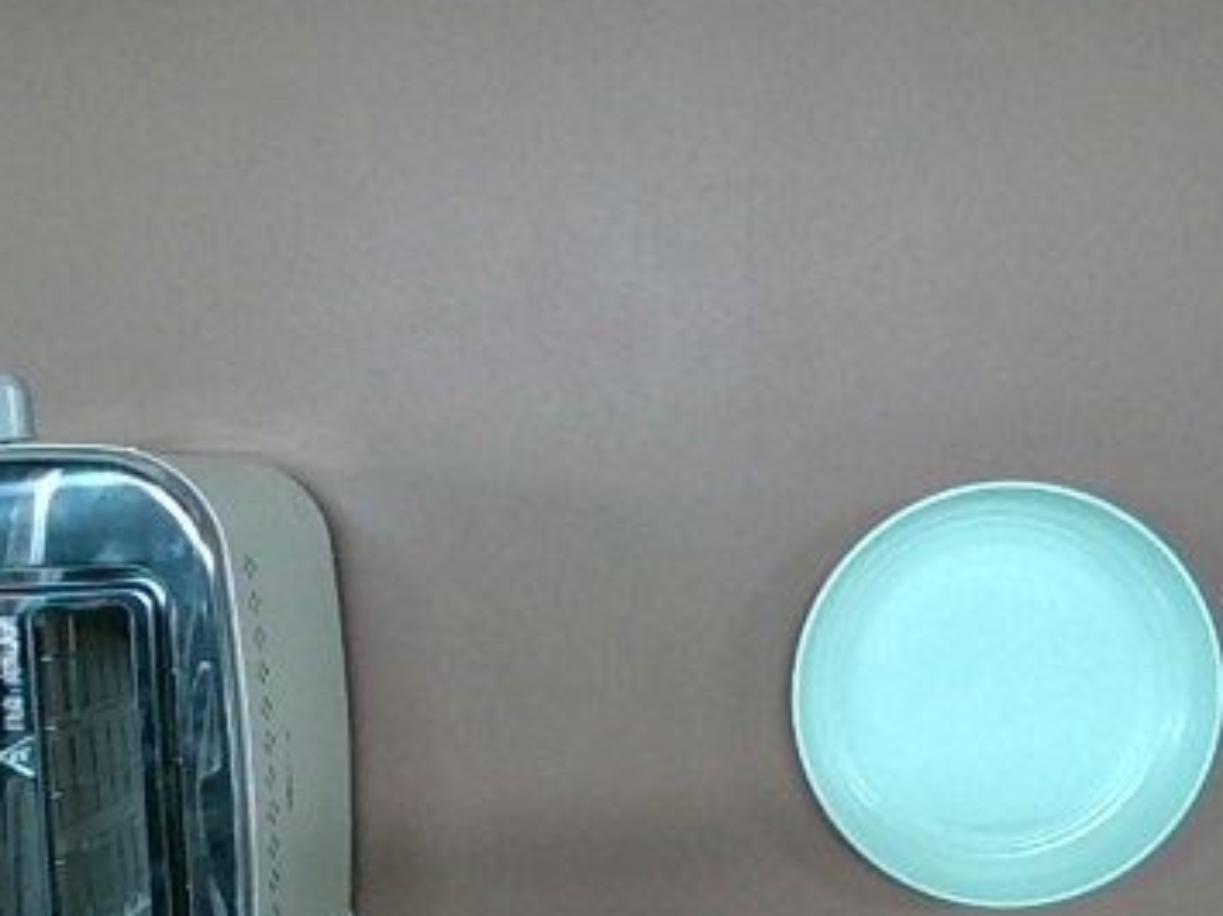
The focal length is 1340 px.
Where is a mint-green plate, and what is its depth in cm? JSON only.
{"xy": [1011, 649], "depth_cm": 63.0}
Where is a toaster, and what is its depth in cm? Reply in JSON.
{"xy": [84, 673], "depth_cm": 48.6}
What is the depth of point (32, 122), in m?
0.635
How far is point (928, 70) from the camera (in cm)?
62.1
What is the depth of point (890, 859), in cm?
62.5
